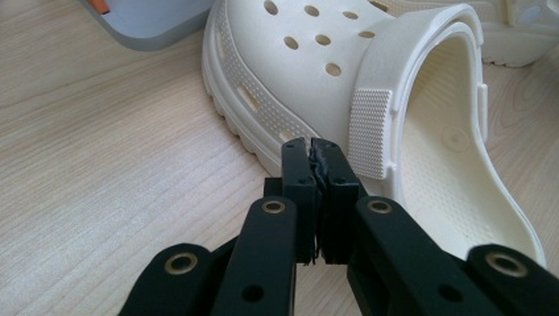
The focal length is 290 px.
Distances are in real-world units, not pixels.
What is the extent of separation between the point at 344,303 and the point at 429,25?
152 mm

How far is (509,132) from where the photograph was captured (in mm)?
256

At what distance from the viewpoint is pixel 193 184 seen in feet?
0.56

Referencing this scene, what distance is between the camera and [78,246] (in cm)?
14.5

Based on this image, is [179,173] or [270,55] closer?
[270,55]

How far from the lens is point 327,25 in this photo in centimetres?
15.2

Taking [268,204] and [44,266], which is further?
[44,266]

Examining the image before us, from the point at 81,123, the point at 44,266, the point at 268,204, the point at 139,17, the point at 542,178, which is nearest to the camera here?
the point at 268,204

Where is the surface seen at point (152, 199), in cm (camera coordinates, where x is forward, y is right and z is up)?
(16.2, -7.2, -2.4)

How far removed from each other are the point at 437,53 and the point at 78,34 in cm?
21.7

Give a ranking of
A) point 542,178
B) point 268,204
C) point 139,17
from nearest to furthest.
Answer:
1. point 268,204
2. point 139,17
3. point 542,178

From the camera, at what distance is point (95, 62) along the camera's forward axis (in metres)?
0.18

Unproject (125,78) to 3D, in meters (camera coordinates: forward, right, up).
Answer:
(0.183, -0.099, 0.051)

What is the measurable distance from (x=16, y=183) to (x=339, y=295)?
0.19 meters

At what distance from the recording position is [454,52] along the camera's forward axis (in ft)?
0.46

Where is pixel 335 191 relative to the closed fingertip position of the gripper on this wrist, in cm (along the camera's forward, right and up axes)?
(-3.3, 0.5, -0.7)

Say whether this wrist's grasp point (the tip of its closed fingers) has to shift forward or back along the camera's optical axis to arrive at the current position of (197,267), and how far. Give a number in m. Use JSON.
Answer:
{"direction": "back", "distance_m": 0.054}

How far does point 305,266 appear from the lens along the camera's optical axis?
0.17 metres

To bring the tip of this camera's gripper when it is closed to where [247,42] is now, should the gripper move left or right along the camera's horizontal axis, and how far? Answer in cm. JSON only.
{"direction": "left", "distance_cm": 2.7}

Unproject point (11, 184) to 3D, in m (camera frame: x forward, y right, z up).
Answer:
(0.147, -0.139, -0.014)

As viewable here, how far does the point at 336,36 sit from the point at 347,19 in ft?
0.05

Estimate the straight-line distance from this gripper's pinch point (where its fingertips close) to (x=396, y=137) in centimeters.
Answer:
3.8

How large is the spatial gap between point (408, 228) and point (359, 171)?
0.05 metres

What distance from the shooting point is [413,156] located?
17.6 cm

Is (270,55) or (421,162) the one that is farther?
(421,162)

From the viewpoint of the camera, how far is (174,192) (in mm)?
166

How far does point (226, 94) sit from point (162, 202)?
0.07 m
